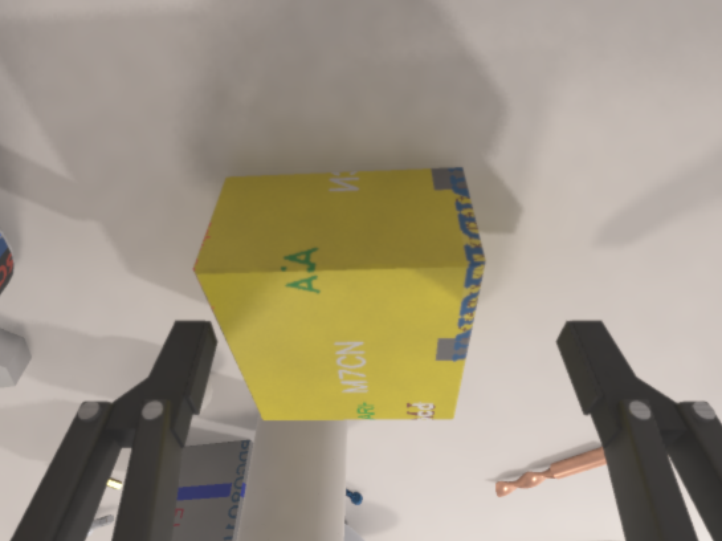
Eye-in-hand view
<question>Can you see whether the box at pixel [346, 291] or the surface at [546, 464] is farther from the camera?</question>
<answer>surface at [546, 464]</answer>
<question>Work out how far the box at pixel [346, 291] is from the cylinder at pixel [294, 497]. Measure in millimetres. Leave out the unit.</question>
<answer>127</answer>
<question>Is the bolt at pixel [354, 496] nearer to the point the photo was taken from than the cylinder at pixel [294, 497]? (yes/no)</question>
<answer>no</answer>
